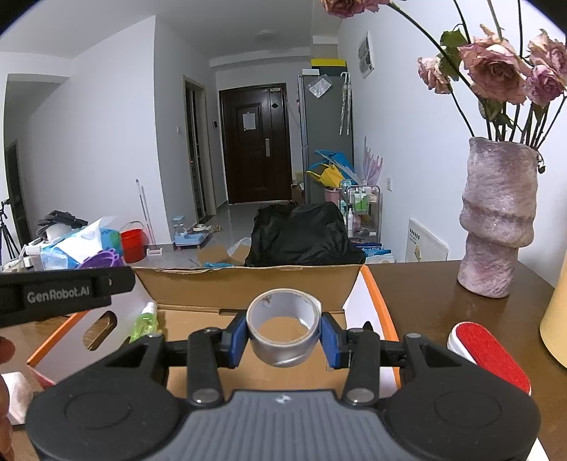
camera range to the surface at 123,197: 243.1 centimeters
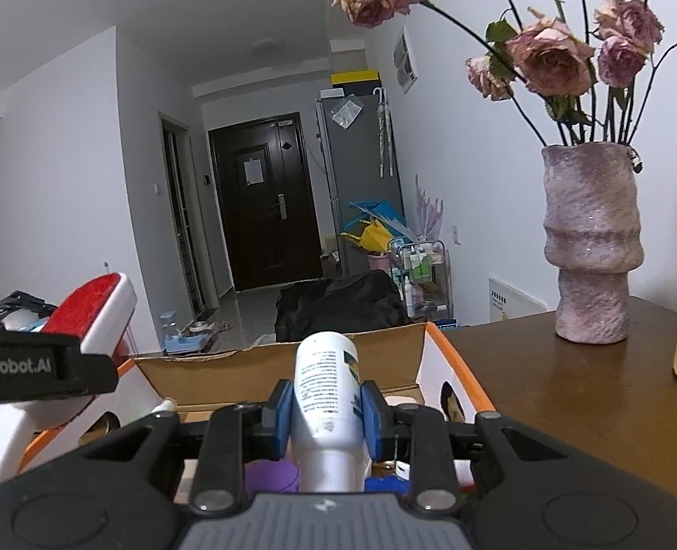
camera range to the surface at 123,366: 35.3 centimeters
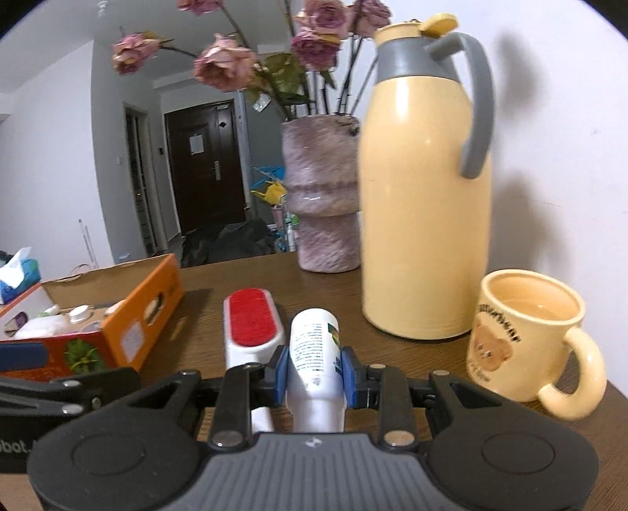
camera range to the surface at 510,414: 5.7 centimeters
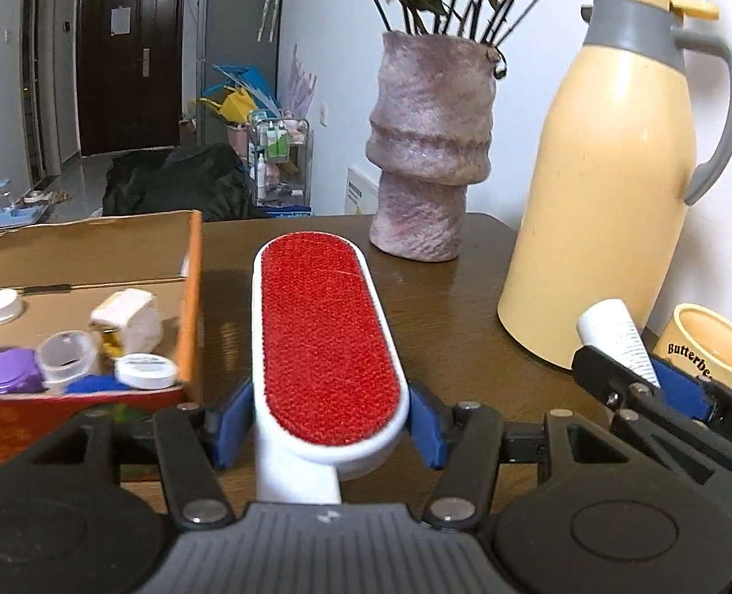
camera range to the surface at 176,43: 349.0 centimeters
